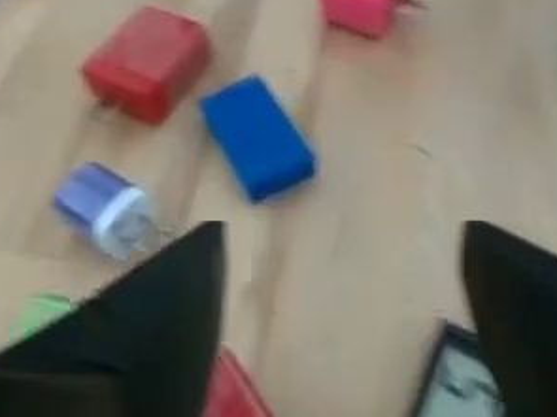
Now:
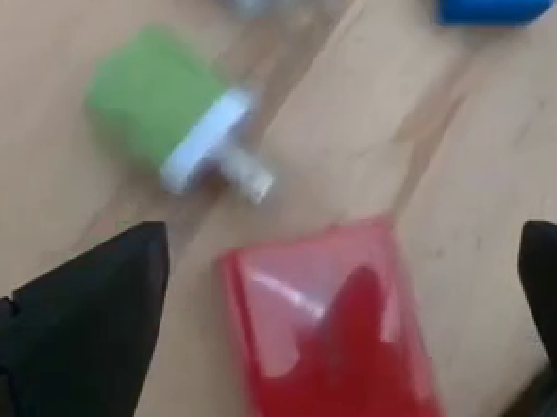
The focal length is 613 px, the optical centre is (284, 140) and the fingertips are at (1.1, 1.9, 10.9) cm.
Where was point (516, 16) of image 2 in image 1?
[298, 175]
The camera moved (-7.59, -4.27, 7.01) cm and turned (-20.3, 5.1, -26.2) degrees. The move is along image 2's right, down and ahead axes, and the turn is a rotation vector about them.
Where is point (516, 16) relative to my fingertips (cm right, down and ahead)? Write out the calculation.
In image 1: (298, 175)
Lens distortion: small
Corrected for the turn = (298, 175) rotated by (20.3, -5.1, 26.2) degrees = (277, -50)
Parallax in x = 277 - 516 = -239 px
Pixels from centre = 277 - 284 = -7 px
Depth = (focal length * move right - pixels from centre * move ahead) / parallax = (613 * (-7.59) - (-7) * 7.01) / (-239) = (-4652.67 - (-49.07)) / (-239) = -4603.6 / (-239) = 19.3 cm
Right of the camera = (x - centre x) * depth / focal length = (516 - 284) * 19.3 / 613 = 7.3 cm
Down from the camera = (y - centre y) * depth / focal length = (16 - 140) * 19.3 / 613 = -3.9 cm
From the fingertips = (right, down, depth) - fingertips = (7.3, -3.9, 19.3) - (1.1, 1.9, 10.9) = (6.2, -5.8, 8.4) cm
Would closing now pinch that exact spot? no
